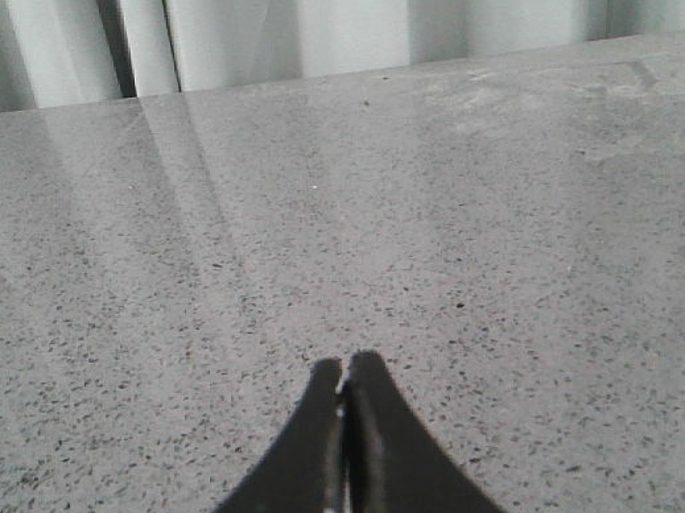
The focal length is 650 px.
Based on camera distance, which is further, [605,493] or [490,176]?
[490,176]

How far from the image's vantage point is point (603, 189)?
0.351 m

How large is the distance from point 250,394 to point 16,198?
0.292m

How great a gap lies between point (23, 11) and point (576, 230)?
0.553 metres

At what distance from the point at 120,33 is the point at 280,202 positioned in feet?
1.171

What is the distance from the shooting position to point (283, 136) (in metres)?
0.493

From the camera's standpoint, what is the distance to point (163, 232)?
0.370m

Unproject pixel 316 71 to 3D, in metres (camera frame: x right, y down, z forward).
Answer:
(-0.027, -0.186, 0.647)

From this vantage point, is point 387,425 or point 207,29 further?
point 207,29

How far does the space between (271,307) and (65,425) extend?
9.3 cm

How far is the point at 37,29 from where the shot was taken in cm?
61.6

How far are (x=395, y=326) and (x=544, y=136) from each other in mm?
225

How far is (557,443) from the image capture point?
20.4 cm

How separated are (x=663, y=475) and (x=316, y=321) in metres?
0.139

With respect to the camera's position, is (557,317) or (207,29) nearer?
(557,317)

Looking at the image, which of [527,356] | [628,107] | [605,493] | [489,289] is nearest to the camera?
[605,493]

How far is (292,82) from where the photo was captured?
0.630 metres

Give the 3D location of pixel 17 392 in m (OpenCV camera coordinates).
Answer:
(-0.127, 0.053, 0.259)

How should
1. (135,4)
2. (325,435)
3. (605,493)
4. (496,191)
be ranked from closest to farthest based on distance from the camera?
1. (325,435)
2. (605,493)
3. (496,191)
4. (135,4)

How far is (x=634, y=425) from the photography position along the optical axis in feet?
0.678

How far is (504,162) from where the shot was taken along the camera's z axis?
1.303 feet

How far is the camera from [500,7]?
2.030 ft

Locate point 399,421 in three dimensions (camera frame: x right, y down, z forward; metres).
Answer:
(0.008, 0.022, 0.090)
